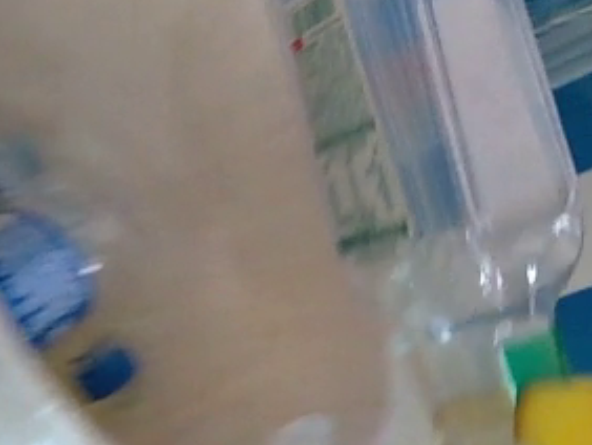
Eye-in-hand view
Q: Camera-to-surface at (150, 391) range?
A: 43.3 centimeters
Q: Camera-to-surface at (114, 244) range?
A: 45.8 centimeters
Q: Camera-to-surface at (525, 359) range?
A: 21.7 centimeters
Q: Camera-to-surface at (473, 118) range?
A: 21.1 centimeters
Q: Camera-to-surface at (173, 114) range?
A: 42.9 centimeters
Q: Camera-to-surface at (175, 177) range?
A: 44.2 centimeters
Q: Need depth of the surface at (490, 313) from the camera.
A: 21.3 centimeters
